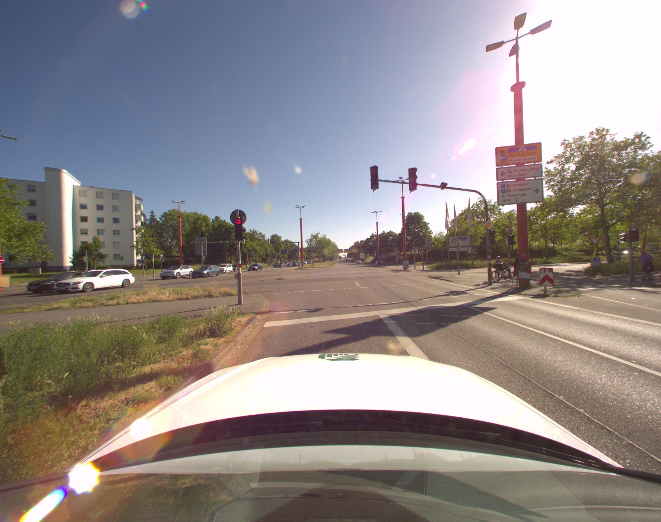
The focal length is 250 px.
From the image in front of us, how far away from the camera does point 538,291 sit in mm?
10845

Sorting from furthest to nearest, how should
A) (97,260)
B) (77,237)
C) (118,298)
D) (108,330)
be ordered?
1. (77,237)
2. (97,260)
3. (118,298)
4. (108,330)

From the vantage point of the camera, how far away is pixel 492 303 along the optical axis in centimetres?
822

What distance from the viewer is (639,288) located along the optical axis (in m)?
11.2

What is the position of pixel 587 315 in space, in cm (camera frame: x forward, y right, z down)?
(645, 659, 145)

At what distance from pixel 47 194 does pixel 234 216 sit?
66201 mm

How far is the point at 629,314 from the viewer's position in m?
6.38

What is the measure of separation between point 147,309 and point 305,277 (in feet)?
46.0

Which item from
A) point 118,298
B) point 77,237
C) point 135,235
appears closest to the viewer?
point 118,298

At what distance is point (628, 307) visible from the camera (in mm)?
7372

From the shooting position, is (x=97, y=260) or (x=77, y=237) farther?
(x=77, y=237)

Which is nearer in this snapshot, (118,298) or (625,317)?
(625,317)

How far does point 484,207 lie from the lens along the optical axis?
3944 centimetres

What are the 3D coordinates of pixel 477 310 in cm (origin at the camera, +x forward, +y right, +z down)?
(718, 414, 146)

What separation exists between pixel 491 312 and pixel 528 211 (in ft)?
173

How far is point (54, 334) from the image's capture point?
359cm

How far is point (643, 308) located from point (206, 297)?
1553 cm

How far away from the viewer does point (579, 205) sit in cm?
2527

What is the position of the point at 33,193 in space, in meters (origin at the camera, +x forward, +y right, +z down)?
(50.17, -61.20, -13.24)

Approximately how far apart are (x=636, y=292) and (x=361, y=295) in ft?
36.2

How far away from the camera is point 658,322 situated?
563 cm

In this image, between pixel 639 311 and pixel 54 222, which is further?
pixel 54 222

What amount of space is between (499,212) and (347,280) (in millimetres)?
32033
